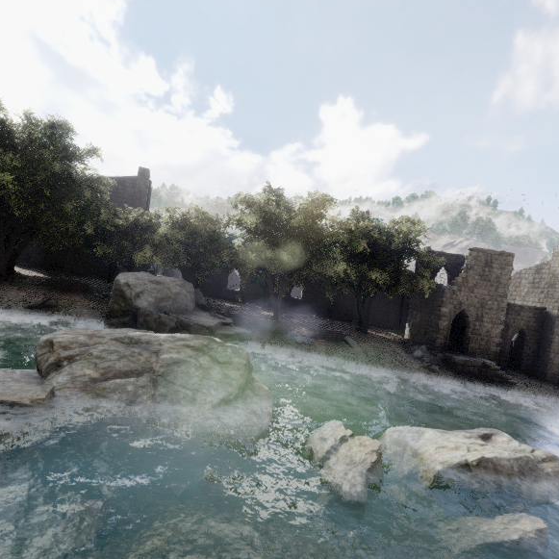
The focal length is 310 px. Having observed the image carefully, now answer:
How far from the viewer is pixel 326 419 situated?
15160 mm

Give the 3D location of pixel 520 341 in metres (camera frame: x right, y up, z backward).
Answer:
(25.24, -6.53, -32.57)

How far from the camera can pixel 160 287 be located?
68.6 feet

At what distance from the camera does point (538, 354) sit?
98.0 feet

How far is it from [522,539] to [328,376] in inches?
490

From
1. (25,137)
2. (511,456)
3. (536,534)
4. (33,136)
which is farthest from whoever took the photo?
(33,136)

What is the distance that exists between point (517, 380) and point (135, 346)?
31625mm

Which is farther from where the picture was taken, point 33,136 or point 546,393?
point 546,393

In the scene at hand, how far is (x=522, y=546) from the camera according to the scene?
814cm

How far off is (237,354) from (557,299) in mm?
31935

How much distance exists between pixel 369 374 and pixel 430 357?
29.3 ft

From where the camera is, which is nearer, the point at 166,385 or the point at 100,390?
the point at 100,390

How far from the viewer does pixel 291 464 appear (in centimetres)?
1083

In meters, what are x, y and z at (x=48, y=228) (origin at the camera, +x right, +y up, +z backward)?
(-18.28, 3.99, -24.19)

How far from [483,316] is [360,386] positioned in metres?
16.4

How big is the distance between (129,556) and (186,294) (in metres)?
17.7

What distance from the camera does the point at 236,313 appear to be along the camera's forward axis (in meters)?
27.7

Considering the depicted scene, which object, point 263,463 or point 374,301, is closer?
point 263,463

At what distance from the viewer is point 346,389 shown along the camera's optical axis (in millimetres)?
18970

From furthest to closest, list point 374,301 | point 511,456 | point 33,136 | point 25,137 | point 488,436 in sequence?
point 374,301, point 33,136, point 25,137, point 488,436, point 511,456

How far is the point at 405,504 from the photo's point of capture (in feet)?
32.1

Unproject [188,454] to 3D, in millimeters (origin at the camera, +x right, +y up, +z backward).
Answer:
(-2927, -5625, -9730)

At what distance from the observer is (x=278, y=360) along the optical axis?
2095 centimetres
